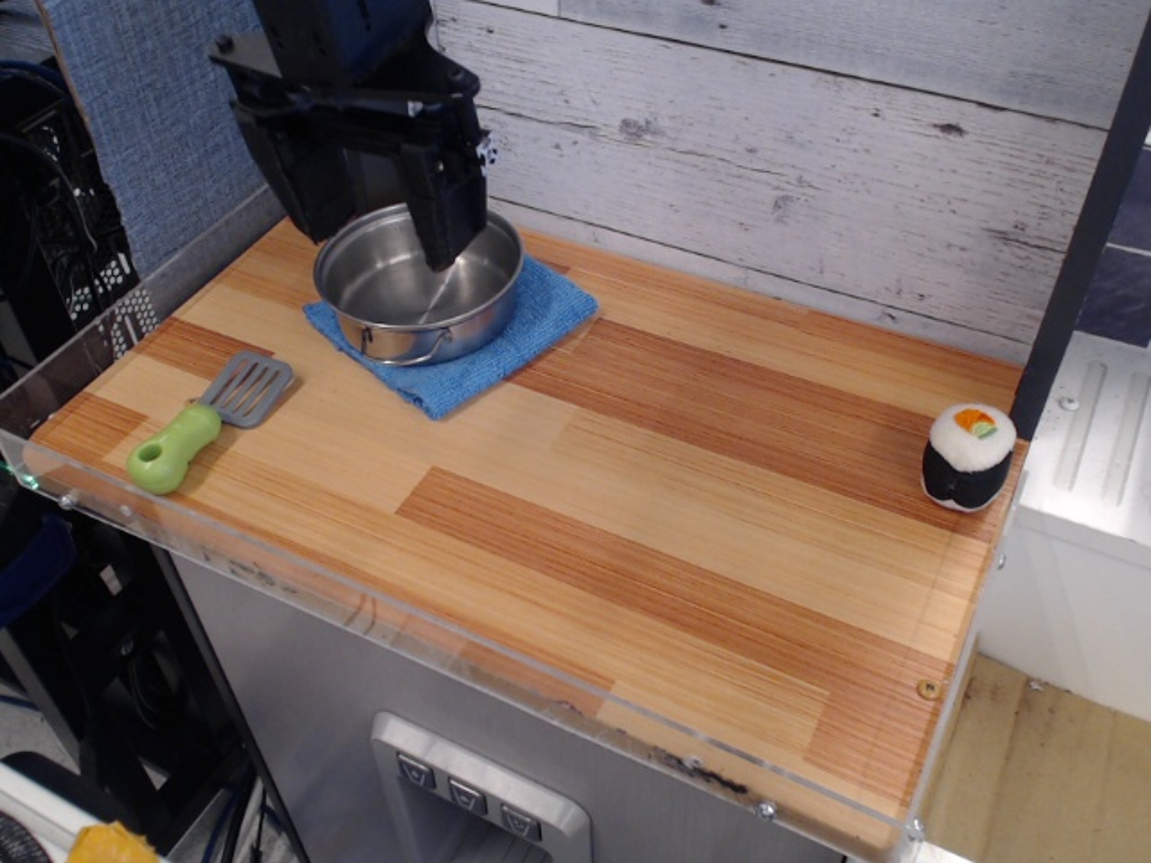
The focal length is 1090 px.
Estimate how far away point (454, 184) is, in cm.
33.6
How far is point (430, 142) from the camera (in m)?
0.32
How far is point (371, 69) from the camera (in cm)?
32.8
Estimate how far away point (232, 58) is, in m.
0.35
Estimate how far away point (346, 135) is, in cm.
34.8
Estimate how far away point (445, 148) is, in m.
0.33
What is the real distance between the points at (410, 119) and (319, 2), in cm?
4.6
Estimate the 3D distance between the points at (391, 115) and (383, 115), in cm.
0.3
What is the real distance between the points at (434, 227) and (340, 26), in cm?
6.4
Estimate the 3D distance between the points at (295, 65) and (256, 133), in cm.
3.8
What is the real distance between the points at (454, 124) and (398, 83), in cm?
2.0
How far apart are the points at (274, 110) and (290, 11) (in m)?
0.05
